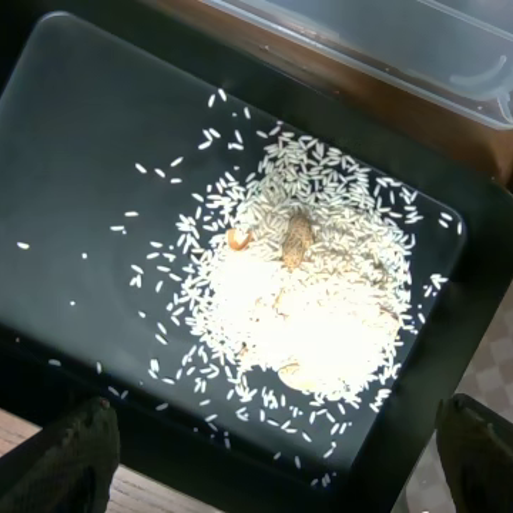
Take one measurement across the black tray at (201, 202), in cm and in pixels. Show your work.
Physical span ≈ 17.5 cm
Opposite edges: (114, 386), (266, 68)
Span in pixels = √((266 - 114)² + (386 - 68)²) = 352 px
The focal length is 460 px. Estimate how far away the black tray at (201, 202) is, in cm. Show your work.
Depth = focal length · physical span / span in pixels = 460 · 17.5 / 352 = 22.9 cm
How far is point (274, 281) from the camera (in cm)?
23.9
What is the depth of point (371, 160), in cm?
23.7
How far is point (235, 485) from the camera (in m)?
0.229
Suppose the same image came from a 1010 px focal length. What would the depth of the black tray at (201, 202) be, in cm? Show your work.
Depth = focal length · physical span / span in pixels = 1010 · 17.5 / 352 = 50.2 cm
